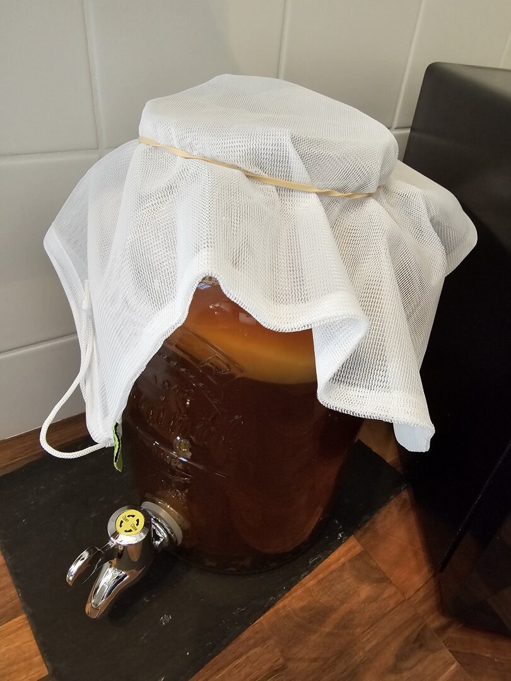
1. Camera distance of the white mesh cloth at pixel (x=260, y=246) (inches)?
13.9 inches
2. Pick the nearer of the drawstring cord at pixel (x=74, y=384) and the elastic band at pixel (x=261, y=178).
the elastic band
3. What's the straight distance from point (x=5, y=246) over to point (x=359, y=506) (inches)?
13.3 inches
